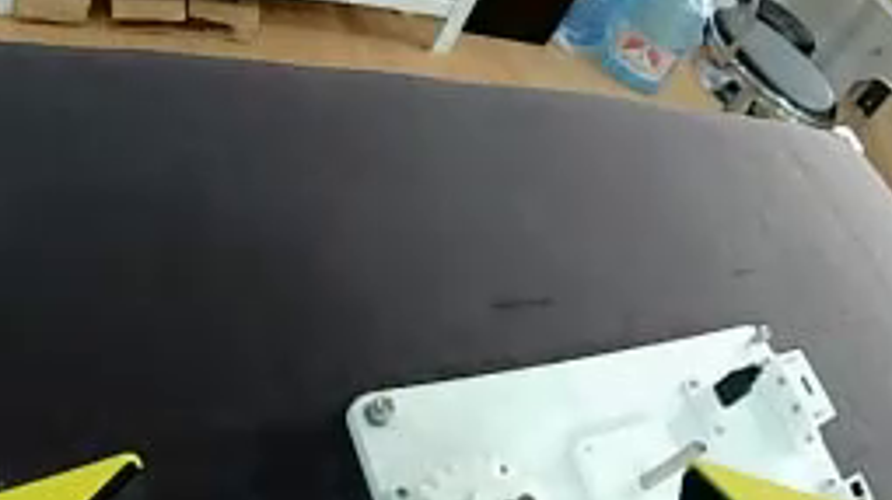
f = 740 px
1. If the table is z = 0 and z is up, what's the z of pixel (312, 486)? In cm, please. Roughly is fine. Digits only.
0
